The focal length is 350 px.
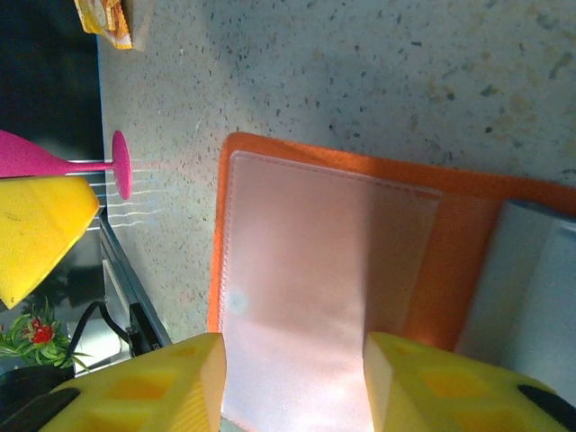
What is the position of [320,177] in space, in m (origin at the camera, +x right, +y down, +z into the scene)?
(0.008, -0.010, 0.086)

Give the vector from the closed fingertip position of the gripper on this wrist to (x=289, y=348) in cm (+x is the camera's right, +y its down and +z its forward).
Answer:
(-0.1, 0.4, 1.3)

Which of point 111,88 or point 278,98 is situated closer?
point 278,98

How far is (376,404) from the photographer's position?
81 mm

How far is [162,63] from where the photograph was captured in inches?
9.66

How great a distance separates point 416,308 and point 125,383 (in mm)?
66

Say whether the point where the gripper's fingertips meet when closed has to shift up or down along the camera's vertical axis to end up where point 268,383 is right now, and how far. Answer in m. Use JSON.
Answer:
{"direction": "down", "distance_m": 0.018}

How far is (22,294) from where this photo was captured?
14.7cm

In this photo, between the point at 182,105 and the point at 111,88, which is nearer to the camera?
the point at 182,105

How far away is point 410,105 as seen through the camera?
96 millimetres

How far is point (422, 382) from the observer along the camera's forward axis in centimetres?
6.5

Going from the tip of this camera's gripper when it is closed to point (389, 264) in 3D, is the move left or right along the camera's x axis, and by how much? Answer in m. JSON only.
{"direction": "right", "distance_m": 0.023}

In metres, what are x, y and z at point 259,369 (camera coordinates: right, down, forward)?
(-0.010, 0.048, 0.113)

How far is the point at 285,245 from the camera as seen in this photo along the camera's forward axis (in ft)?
0.318

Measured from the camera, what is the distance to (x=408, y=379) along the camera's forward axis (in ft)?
0.216

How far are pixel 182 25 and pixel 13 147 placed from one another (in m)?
0.218

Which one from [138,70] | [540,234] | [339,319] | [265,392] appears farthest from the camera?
[138,70]

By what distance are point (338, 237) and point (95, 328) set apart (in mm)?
552

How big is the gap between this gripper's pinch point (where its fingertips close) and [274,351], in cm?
1.8

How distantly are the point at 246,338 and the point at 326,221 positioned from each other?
1.98 inches

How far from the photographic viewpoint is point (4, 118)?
44.0 centimetres

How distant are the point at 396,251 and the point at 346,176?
2.1cm

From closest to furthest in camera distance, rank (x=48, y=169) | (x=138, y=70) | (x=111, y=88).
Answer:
(x=138, y=70) → (x=48, y=169) → (x=111, y=88)

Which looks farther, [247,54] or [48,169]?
[48,169]

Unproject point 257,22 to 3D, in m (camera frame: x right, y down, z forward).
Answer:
(-0.013, -0.083, 0.148)

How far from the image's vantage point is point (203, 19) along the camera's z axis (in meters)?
0.187

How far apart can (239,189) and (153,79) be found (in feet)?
0.695
